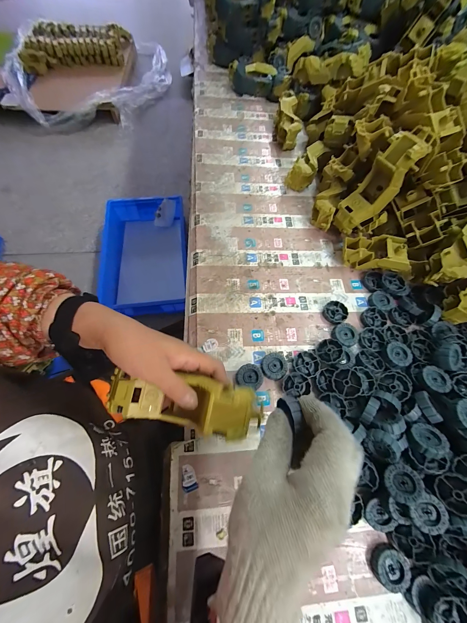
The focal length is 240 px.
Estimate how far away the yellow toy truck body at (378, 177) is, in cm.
40.7
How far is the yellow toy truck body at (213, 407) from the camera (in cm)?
27.0
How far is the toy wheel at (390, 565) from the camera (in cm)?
27.3
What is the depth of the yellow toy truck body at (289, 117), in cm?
60.1
